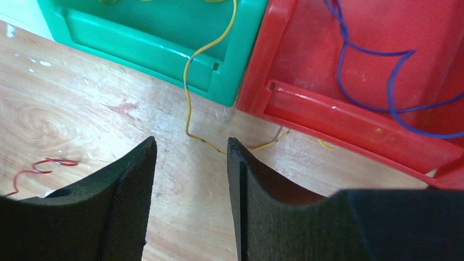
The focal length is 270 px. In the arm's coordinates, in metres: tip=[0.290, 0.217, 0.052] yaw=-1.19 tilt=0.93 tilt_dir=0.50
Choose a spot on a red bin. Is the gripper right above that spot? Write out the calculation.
Red bin: at (315, 110)
Where the gripper would land: (203, 140)
Error right in the picture ≈ 0.064 m
Error up in the picture ≈ 0.017 m
Picture right, in the arm's axes = (cos(yaw), sin(yaw)) = (cos(-1.19), sin(-1.19)) = (0.372, -0.928)
Picture up, in the arm's axes = (-sin(yaw), cos(yaw)) = (0.928, 0.372)
Move = error right × picture right + error up × picture up = 0.064 × (0.372, -0.928) + 0.017 × (0.928, 0.372) = (0.040, -0.053) m
Goal = tip + move = (0.290, 0.217) + (0.040, -0.053) = (0.330, 0.164) m
Length of the move = √(0.040² + (-0.053)²) = 0.066 m
Lined up (within 0.02 m)? 0.066 ≥ 0.02, so no
